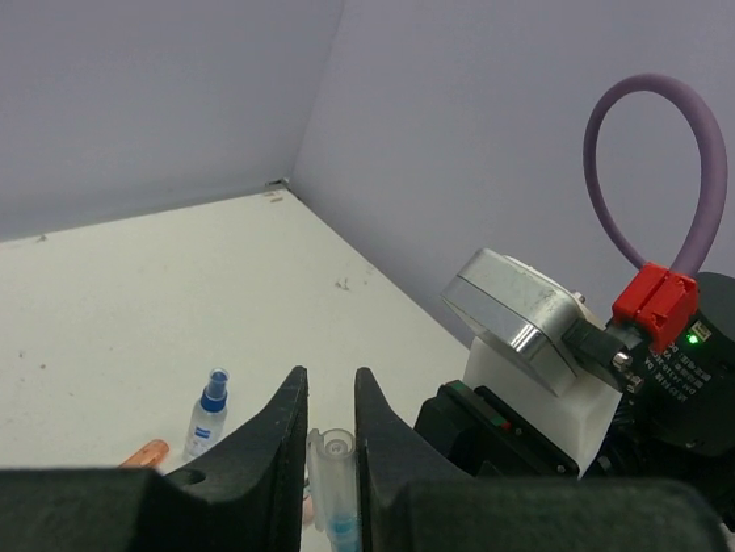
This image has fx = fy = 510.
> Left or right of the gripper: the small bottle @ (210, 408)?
Left.
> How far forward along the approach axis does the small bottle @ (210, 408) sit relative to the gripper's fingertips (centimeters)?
Around 17.1 cm.
